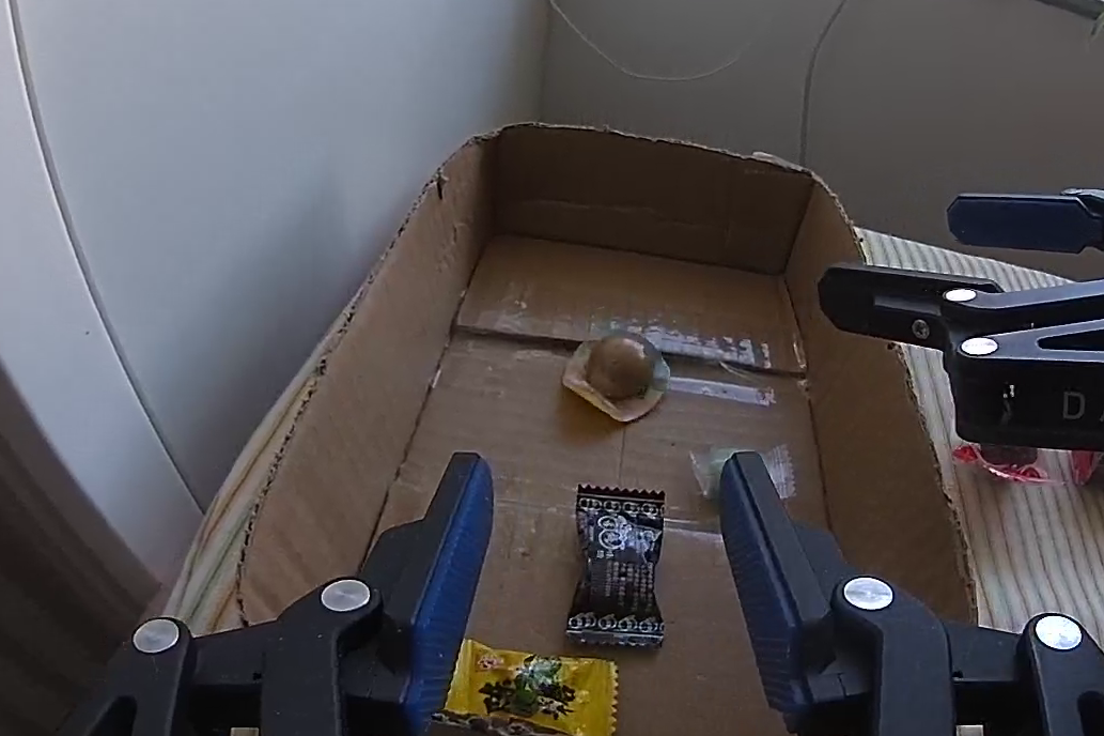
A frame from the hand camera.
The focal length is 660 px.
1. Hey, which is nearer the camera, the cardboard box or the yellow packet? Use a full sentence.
From the camera's viewpoint, the closer of the cardboard box and the yellow packet is the yellow packet.
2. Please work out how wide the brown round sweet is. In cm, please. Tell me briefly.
Width-wise, the brown round sweet comes in at 2.6 cm.
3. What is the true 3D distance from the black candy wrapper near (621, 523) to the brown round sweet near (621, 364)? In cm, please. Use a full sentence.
Measured point to point, the black candy wrapper near (621, 523) and the brown round sweet near (621, 364) are 7.3 cm apart.
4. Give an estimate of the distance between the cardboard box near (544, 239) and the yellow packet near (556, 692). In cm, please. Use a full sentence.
The segment joining the cardboard box near (544, 239) and the yellow packet near (556, 692) has a length of 22.6 cm.
